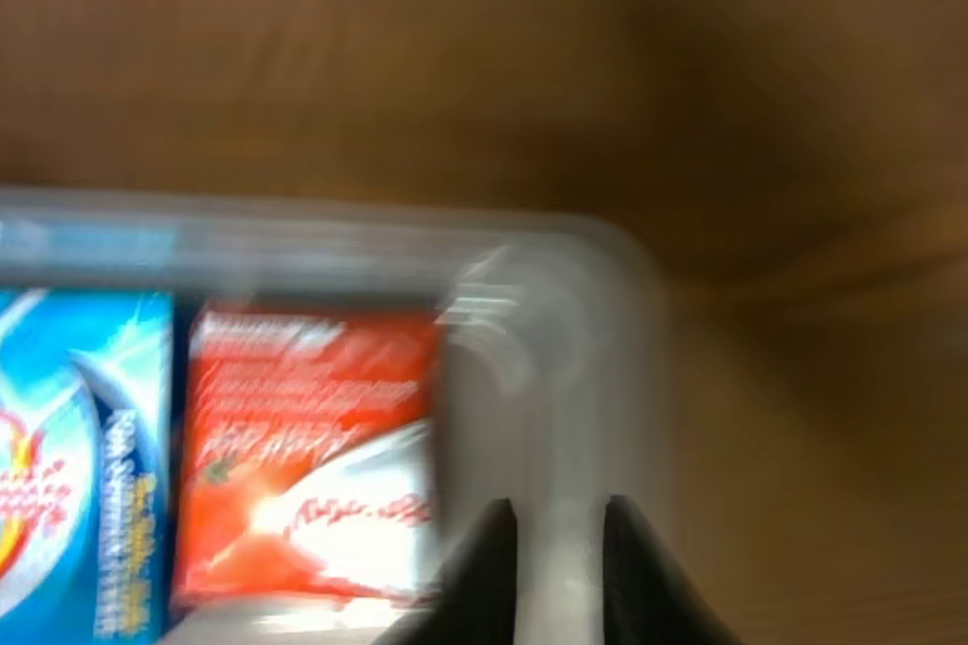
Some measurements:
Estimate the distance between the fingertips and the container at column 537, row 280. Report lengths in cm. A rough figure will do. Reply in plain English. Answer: From the fingertips, the distance to the container at column 537, row 280 comes to 13 cm.
